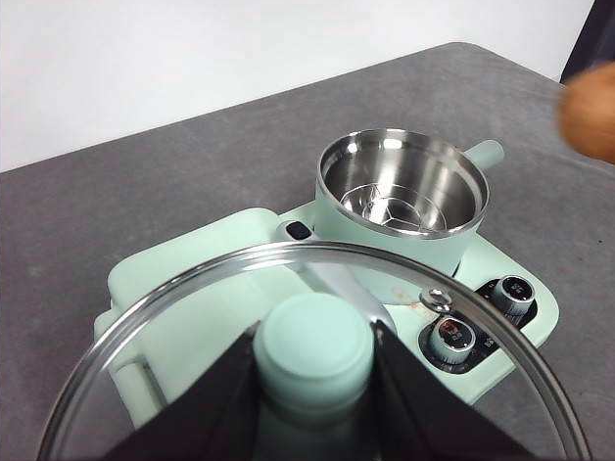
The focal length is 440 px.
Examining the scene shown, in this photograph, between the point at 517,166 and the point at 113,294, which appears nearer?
the point at 113,294

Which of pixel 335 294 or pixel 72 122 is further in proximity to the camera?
pixel 72 122

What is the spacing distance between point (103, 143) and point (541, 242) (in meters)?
0.617

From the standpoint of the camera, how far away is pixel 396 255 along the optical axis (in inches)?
7.52

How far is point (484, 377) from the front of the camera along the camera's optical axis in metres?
0.356

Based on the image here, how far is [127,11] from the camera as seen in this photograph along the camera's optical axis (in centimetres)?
57.6

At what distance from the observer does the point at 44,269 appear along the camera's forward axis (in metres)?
0.484

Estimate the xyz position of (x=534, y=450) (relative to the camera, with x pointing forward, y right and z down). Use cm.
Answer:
(37.2, 19.1, 18.6)

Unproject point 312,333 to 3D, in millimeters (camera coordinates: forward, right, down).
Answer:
(107, 1, 25)

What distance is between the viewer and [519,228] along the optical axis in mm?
578

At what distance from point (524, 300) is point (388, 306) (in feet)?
0.398

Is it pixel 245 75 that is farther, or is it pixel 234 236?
pixel 245 75

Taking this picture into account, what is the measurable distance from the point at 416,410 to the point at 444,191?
1.287 feet

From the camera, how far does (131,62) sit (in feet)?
2.025

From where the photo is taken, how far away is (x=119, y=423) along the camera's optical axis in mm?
360

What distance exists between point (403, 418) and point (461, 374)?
305 millimetres

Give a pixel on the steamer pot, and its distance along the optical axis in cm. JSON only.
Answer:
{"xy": [402, 197], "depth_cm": 46.4}

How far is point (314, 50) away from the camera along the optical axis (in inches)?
31.17
